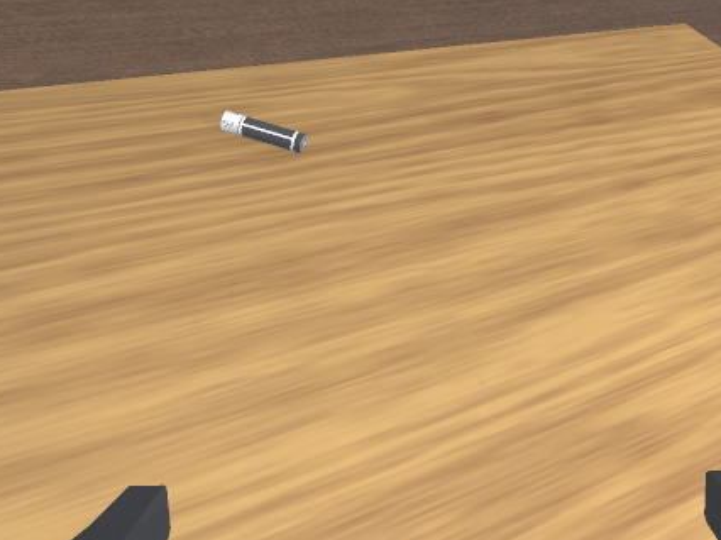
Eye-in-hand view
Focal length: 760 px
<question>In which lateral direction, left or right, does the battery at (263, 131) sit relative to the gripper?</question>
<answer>Left</answer>
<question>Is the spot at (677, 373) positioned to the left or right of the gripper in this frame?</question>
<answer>Right</answer>
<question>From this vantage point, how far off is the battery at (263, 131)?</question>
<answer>39.5 cm</answer>
